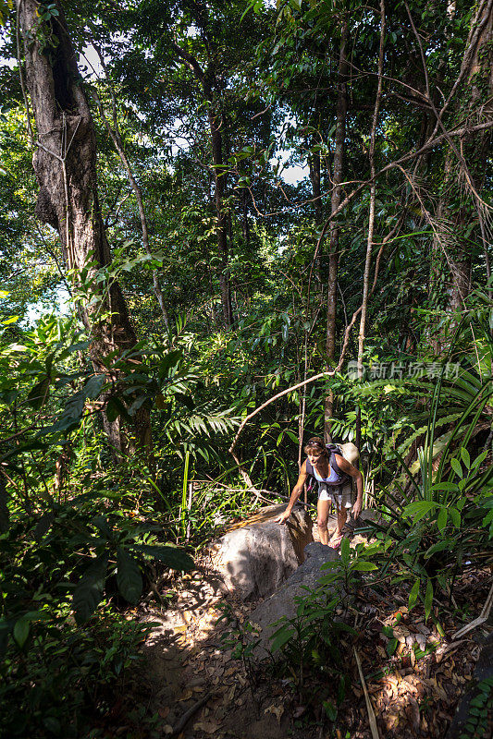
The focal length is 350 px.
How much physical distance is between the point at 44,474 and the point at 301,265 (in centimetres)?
290

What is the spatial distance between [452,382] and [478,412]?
0.70 metres

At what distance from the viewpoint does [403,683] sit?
1354mm

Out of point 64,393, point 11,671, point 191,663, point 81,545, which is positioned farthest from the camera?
point 64,393

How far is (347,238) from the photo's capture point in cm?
365

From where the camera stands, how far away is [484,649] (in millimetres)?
1277

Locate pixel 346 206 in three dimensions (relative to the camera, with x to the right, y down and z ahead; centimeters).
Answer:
(92, -150, 321)

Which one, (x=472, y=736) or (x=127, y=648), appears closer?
(x=472, y=736)

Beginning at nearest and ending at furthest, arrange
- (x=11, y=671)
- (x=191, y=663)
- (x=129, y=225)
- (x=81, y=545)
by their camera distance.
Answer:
1. (x=11, y=671)
2. (x=81, y=545)
3. (x=191, y=663)
4. (x=129, y=225)

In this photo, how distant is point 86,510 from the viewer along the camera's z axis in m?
1.87

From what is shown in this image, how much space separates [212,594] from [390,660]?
4.45ft

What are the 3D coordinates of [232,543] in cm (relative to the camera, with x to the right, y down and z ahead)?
(-11, 133, 266)

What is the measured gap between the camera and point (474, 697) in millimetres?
1133

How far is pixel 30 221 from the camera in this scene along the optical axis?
355 inches

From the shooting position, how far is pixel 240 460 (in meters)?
3.70

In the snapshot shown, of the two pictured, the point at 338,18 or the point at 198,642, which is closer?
the point at 198,642

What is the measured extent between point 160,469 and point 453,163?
3.49 metres

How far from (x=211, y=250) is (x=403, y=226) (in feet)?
10.4

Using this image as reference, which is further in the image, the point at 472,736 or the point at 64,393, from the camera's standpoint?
the point at 64,393

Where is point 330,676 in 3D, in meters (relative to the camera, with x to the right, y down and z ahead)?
(0.35, 1.26, 1.43)

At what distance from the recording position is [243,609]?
2381 mm

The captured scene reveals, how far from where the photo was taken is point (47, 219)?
9.66 feet

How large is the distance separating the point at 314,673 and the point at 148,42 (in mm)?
7470
